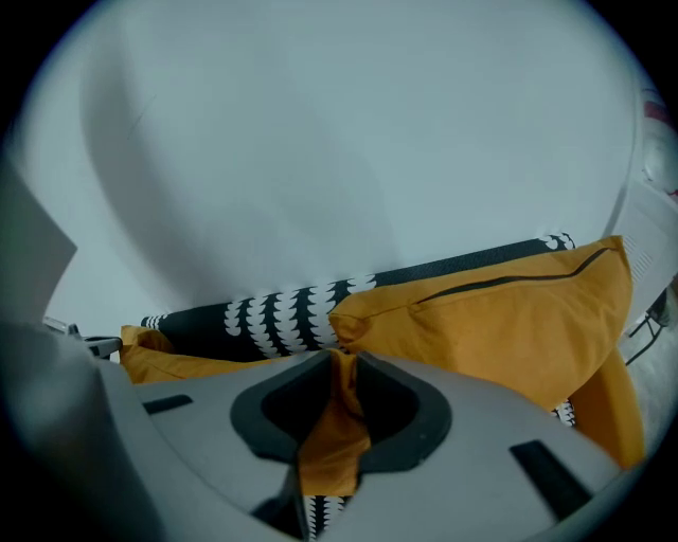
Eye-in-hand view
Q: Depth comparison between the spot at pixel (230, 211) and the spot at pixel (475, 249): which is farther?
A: The spot at pixel (475, 249) is the more distant one.
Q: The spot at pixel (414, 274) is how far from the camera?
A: Somewhere near 22.6 centimetres.
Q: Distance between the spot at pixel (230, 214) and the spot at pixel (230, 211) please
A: About 0.5 centimetres.
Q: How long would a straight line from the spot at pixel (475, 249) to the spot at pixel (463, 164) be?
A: Looks like 13.8 centimetres.
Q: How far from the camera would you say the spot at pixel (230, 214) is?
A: Looks like 18.4 centimetres.
